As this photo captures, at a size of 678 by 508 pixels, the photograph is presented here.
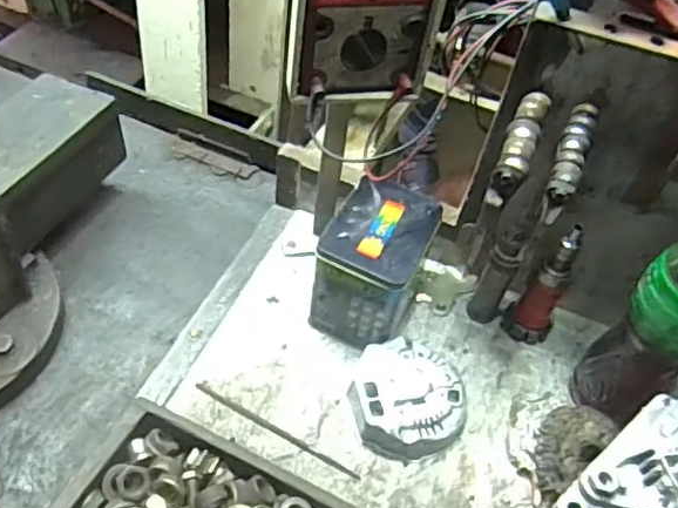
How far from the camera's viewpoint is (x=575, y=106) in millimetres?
587

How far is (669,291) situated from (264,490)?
1.173 feet

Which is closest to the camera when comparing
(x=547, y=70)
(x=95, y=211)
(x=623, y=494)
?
(x=623, y=494)

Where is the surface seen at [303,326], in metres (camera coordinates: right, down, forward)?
(-0.040, 0.079, 0.726)

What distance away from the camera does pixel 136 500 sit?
51.1 cm

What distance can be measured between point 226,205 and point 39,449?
1.265 feet

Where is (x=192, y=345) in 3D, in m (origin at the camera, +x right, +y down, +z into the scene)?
(-0.155, 0.097, 0.699)

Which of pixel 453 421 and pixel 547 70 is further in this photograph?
pixel 453 421

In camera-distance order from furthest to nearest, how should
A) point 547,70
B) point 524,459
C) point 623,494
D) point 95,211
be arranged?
point 95,211 → point 524,459 → point 547,70 → point 623,494

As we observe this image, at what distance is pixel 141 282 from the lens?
2.588 feet

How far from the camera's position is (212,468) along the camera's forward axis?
531mm

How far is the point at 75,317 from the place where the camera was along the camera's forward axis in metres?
0.74

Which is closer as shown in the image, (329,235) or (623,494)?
(623,494)

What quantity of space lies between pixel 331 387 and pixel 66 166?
37.3 centimetres

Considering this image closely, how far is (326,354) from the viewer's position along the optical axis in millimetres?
711

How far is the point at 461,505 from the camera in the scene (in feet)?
2.03

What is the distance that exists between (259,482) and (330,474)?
119 millimetres

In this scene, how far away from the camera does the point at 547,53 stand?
573 millimetres

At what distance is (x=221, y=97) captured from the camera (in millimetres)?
1392

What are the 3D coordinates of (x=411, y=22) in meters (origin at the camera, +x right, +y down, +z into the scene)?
(0.060, -0.193, 0.559)

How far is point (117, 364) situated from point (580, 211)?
0.50 metres

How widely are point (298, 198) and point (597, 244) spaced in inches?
13.51

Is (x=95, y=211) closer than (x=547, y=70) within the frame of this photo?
No
